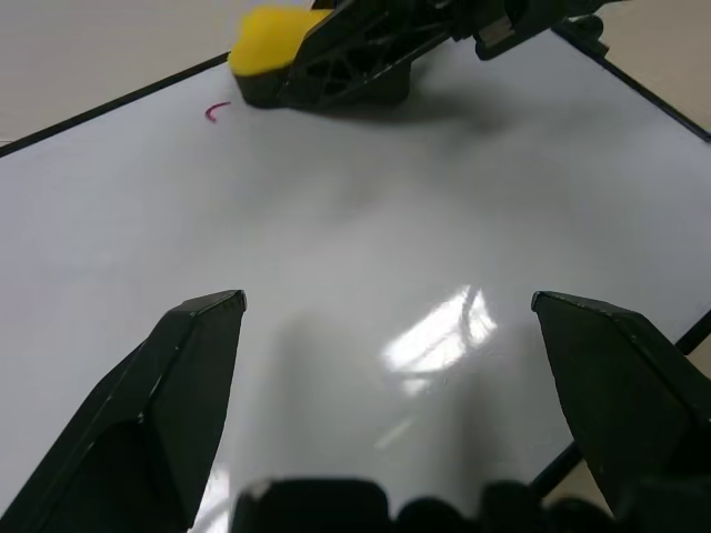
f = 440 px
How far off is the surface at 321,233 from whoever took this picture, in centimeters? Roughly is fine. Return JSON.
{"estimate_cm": 16}
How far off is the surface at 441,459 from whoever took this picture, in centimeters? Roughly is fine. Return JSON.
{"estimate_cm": 12}
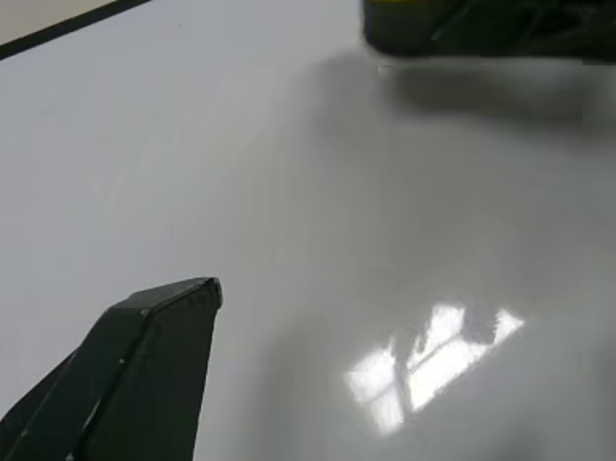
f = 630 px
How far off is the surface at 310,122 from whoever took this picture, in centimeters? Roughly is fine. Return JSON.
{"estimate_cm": 17}
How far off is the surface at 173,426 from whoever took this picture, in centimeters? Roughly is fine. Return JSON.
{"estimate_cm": 8}
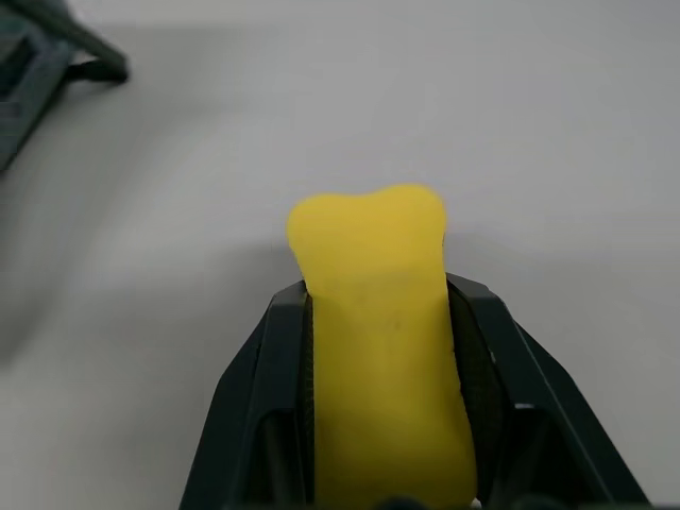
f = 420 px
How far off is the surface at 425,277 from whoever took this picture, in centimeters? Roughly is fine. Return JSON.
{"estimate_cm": 9}
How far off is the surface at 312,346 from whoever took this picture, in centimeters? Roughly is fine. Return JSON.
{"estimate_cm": 8}
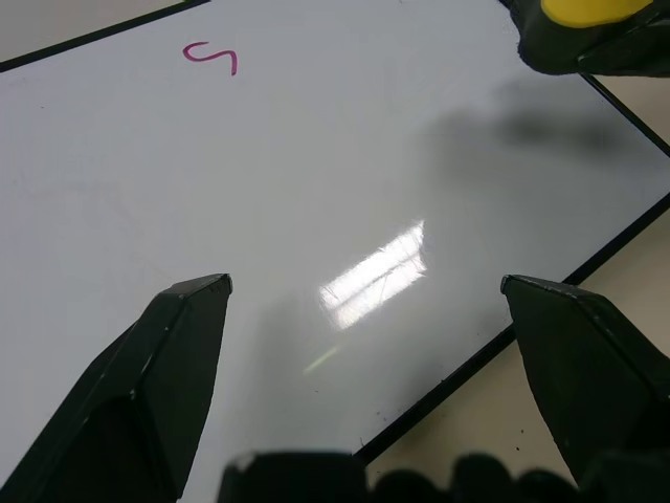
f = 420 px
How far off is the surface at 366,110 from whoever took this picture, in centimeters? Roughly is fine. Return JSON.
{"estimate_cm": 18}
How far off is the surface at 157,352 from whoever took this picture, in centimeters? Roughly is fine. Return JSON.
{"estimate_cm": 6}
